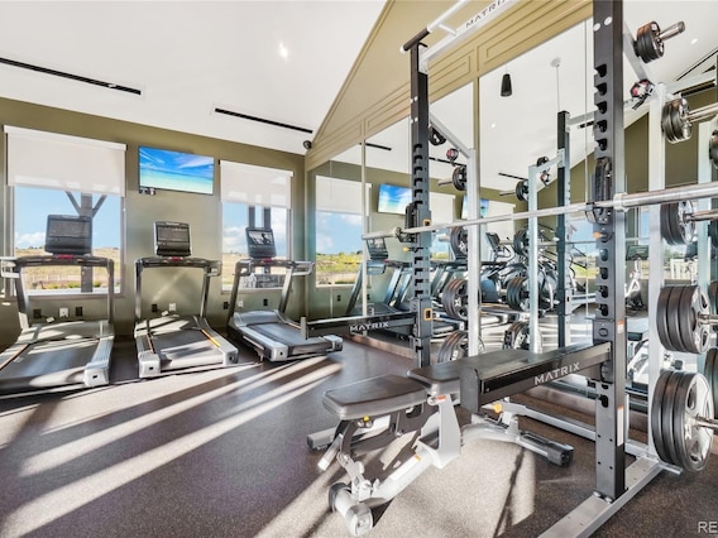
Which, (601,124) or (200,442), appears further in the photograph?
(200,442)

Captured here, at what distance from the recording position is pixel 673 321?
1.72m

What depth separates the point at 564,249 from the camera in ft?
9.49

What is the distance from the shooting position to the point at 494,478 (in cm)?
189

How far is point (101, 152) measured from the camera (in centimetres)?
550

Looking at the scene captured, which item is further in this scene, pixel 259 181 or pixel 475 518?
pixel 259 181

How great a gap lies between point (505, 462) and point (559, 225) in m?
1.84

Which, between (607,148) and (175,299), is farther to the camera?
(175,299)

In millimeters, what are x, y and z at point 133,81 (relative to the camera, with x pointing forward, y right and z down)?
(5088, -3020, -2525)

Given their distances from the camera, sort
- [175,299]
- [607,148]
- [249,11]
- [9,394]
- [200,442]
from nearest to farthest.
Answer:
1. [607,148]
2. [200,442]
3. [9,394]
4. [249,11]
5. [175,299]

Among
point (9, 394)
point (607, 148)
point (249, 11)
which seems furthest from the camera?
point (249, 11)

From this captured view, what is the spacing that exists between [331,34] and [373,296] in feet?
12.3

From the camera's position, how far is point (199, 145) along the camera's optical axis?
6171mm

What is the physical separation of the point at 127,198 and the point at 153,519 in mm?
5205

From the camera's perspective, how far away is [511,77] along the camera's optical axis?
11.0 ft

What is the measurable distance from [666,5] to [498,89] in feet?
4.20

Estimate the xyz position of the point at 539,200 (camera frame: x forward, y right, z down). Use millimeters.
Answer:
(3186, 1602, -611)

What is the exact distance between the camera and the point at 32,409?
9.66ft

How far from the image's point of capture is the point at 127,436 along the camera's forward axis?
247cm

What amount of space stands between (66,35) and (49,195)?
2.08 m

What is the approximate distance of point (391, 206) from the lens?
555 cm

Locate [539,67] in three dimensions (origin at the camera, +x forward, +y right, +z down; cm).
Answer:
(313, 157, -176)

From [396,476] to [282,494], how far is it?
639 mm
